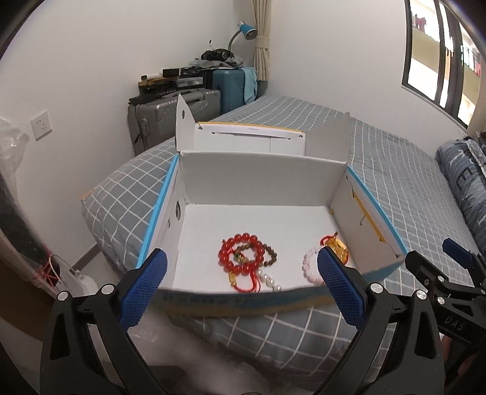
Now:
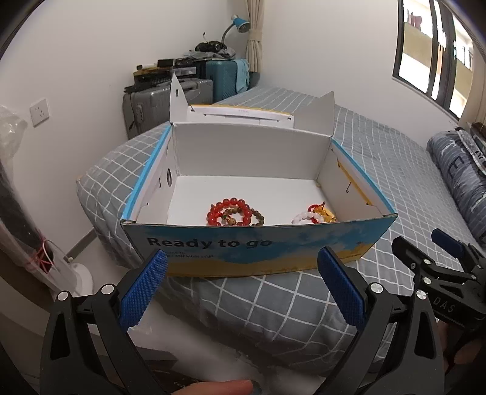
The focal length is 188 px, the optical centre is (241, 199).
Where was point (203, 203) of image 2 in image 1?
[214, 237]
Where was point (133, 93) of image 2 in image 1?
[138, 105]
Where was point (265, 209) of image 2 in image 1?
[277, 244]
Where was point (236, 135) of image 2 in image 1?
[248, 165]
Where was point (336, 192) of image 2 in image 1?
[349, 222]
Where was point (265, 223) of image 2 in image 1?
[277, 261]
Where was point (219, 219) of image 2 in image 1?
[231, 256]
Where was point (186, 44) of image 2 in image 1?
[191, 50]
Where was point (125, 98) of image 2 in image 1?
[130, 110]
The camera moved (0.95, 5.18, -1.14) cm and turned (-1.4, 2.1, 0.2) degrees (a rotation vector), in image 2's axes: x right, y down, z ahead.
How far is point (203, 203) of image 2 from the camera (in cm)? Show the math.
In image 1: (214, 237)
Lens distortion: small
Corrected for the turn = (214, 237) rotated by (1.4, -2.1, -0.2) degrees = (207, 233)
Shift in y = 233 - 203 = 30 px
Pixels from centre = 233 - 199 = 34 px
Depth = (focal length * move down - pixels from centre * move ahead) / shift = (188 * 5.18 - 34 * (-1.14)) / 30 = (973.84 - (-38.76)) / 30 = 1012.6 / 30 = 33.8 cm
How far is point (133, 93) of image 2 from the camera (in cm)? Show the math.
In image 1: (138, 105)
Lens distortion: too large to triangulate
Estimated depth: about 63.3 cm
